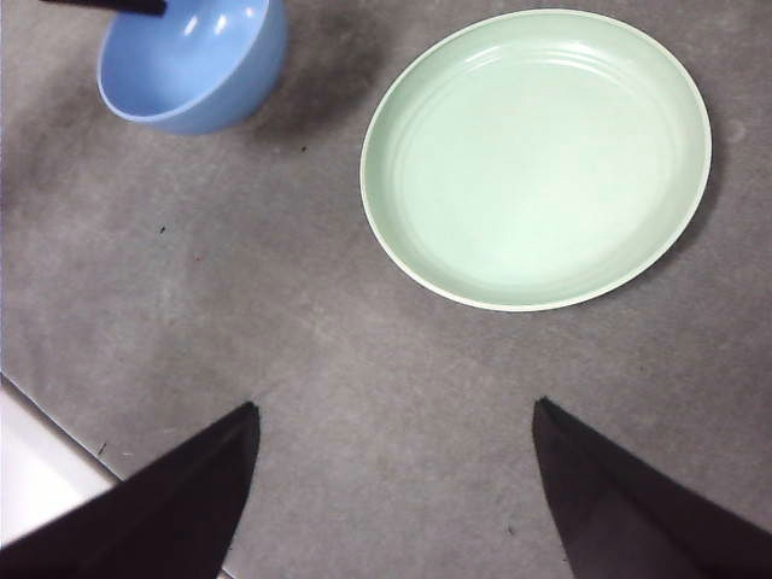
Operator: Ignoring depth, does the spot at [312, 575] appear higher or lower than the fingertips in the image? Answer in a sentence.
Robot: The spot at [312, 575] is lower in the image.
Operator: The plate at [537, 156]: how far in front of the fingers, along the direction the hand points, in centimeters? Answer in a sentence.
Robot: The axial distance from the jaws to the plate at [537, 156] is 24.4 cm.
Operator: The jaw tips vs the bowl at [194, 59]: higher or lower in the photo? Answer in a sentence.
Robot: In the photo, the jaw tips appear lower than the bowl at [194, 59].
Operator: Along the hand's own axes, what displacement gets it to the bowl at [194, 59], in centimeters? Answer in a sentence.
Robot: In the end effector's own frame, reaching the bowl at [194, 59] takes a move of 15.8 cm left, 8.4 cm up and 36.2 cm forward.
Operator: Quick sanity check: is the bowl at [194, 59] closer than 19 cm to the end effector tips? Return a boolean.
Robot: false
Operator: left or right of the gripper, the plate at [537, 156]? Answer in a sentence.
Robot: Compared with the jaws, the plate at [537, 156] is off to the right.
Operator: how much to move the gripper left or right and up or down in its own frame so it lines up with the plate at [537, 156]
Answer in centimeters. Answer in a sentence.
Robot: In the gripper's frame, pointing the fingers straight at the plate at [537, 156] calls for a shift of 8.8 cm right and 2.5 cm up.
